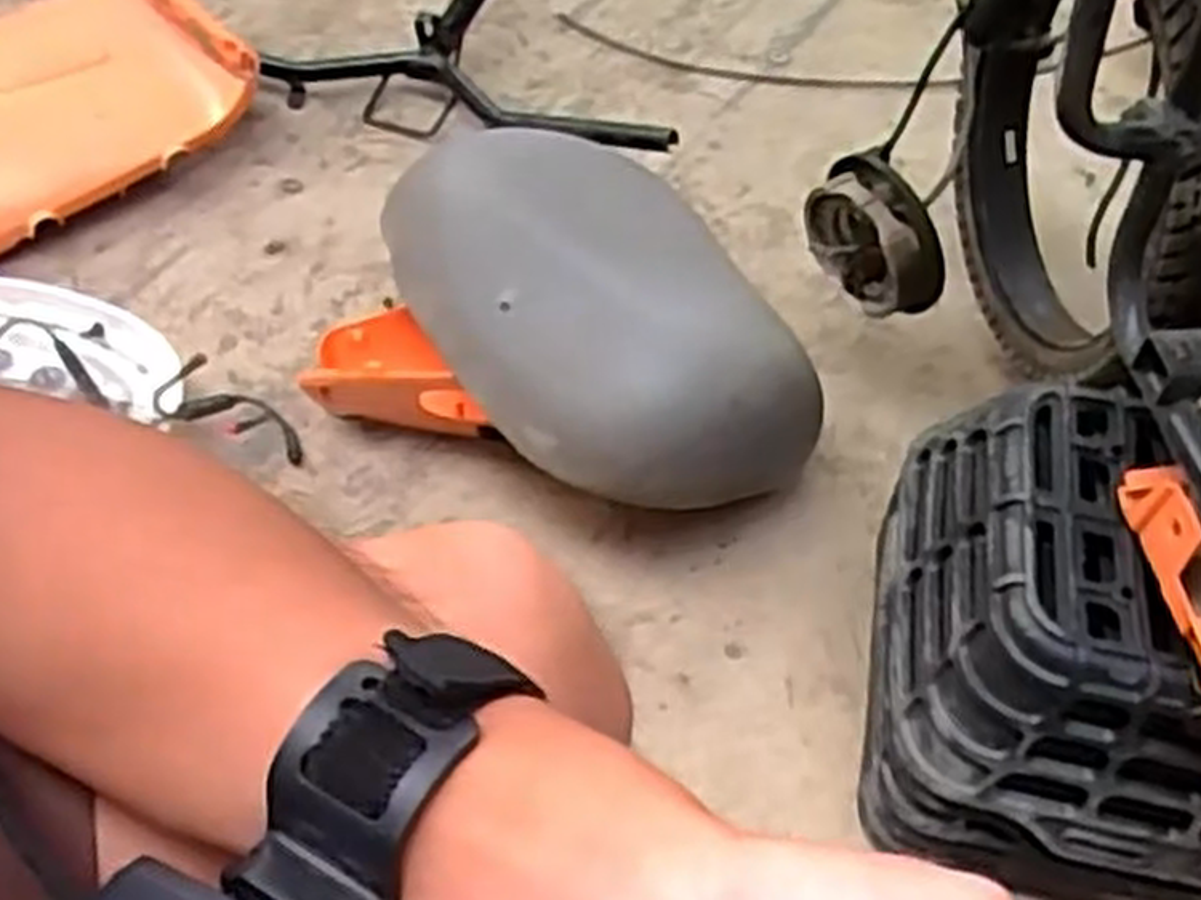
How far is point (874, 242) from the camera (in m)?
0.893
